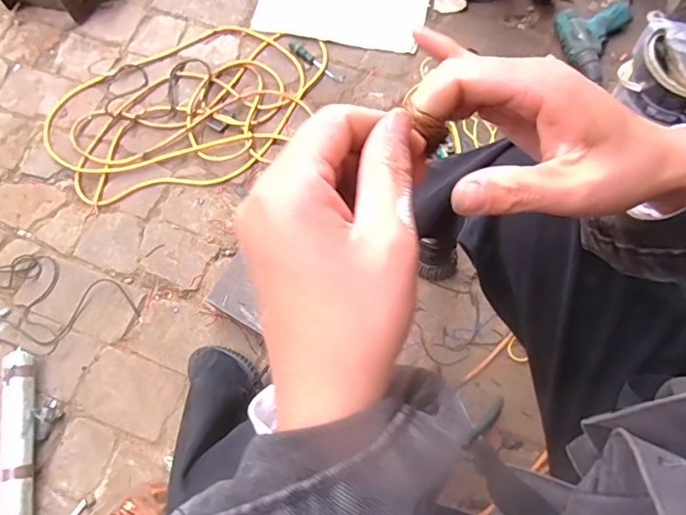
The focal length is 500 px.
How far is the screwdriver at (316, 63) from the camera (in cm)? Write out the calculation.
Edge pixels: (289, 42), (338, 82)
Actual size across the line of sight ≈ 13.3 cm
Size in the image = √((338 − 289)² + (82 − 42)²) = 63 px
Depth = focal length × actual size ÷ size in the image = 500 × 13.3 ÷ 63 = 105.6 cm
